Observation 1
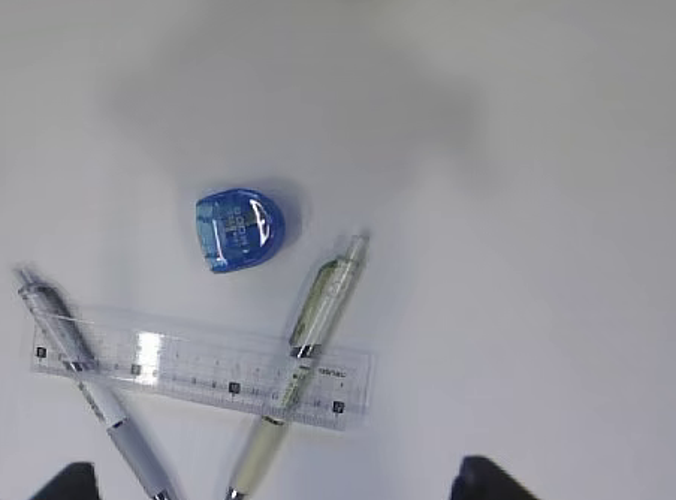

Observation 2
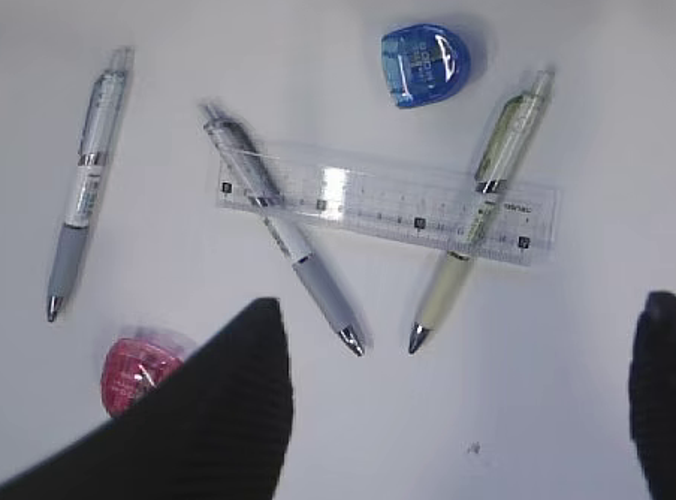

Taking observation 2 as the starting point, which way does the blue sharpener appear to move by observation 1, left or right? left
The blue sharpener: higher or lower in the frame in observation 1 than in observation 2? lower
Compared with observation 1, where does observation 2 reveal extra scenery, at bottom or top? bottom
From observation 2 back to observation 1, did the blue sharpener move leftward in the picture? yes
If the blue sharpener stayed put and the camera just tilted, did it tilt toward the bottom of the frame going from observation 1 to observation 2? yes
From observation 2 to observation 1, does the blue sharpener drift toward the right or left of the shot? left
